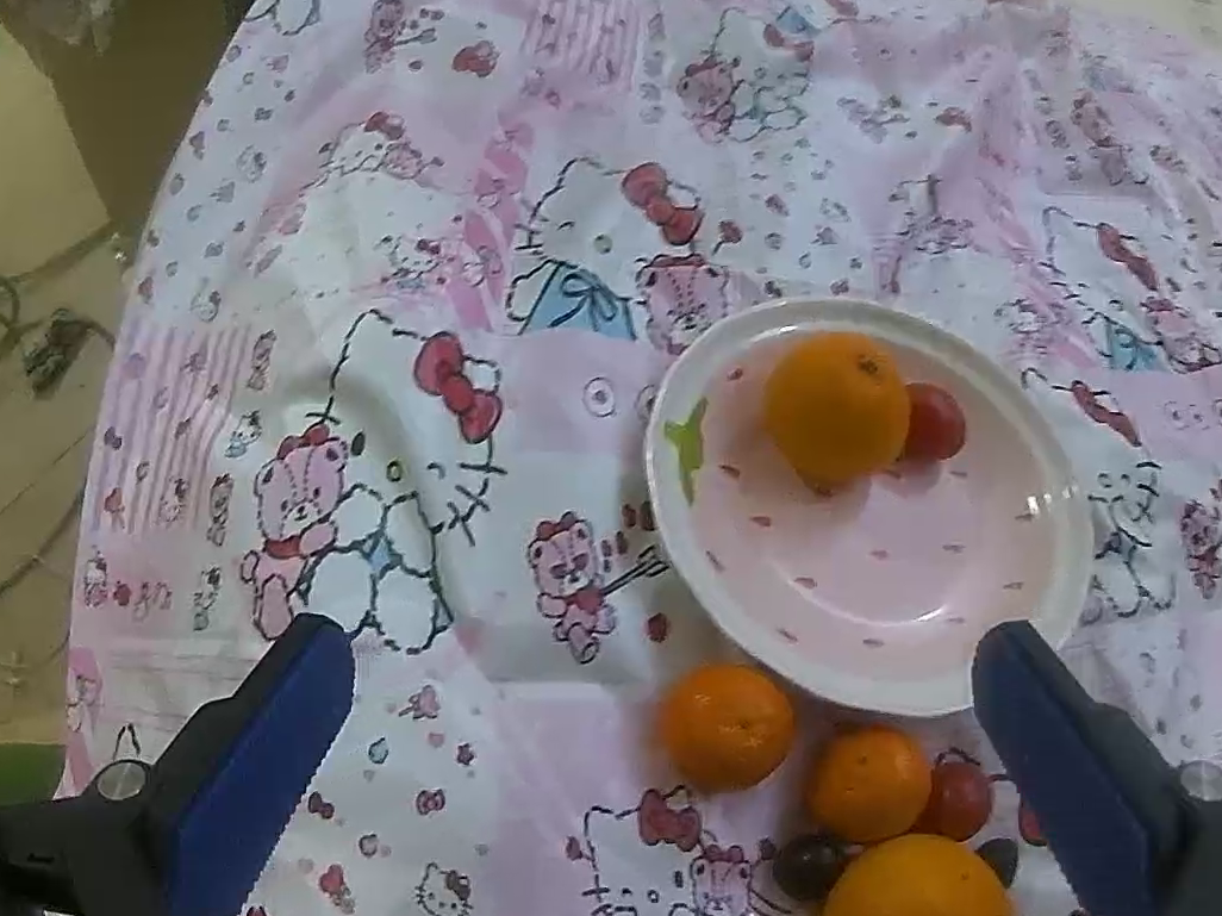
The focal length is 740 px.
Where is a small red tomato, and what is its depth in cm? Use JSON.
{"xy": [937, 427], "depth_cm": 31.2}
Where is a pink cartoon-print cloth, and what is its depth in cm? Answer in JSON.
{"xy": [593, 98], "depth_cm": 43.0}
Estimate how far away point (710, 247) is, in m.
0.363
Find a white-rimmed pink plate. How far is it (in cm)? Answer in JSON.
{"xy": [865, 593], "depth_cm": 28.1}
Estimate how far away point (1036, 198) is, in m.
0.450
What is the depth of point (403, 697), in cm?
21.5
